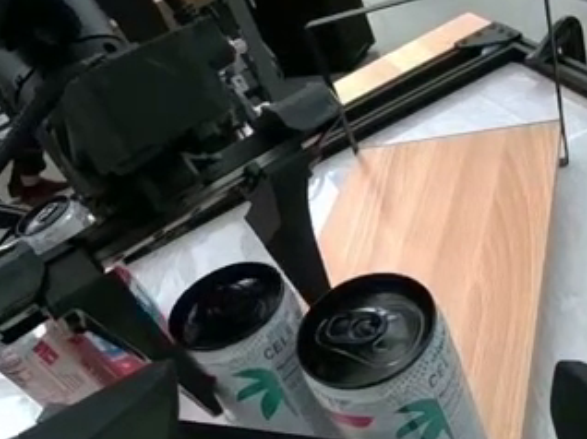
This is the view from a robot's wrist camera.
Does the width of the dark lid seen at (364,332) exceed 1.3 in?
yes
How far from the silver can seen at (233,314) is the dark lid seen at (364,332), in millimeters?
I get 61 mm.
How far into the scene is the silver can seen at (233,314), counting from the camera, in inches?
Looks like 9.9 in.
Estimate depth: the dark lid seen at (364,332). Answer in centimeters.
Estimated at 22.0 cm.
